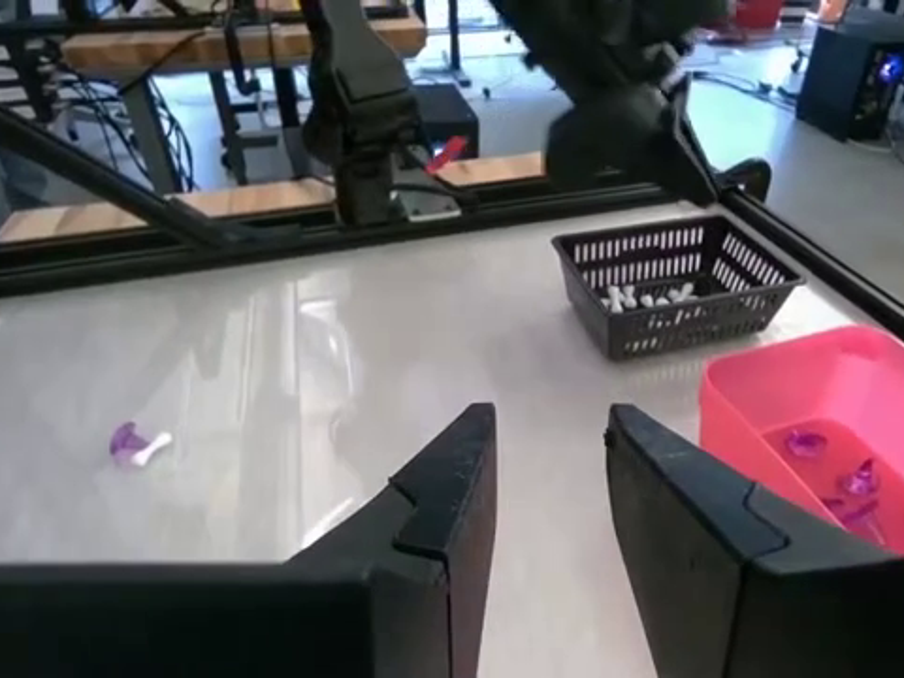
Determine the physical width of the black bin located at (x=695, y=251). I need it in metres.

0.159m

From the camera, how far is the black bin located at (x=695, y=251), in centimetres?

51.3cm

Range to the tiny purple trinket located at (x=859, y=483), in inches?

13.5in

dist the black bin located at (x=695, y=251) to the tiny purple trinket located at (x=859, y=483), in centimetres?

23.3cm

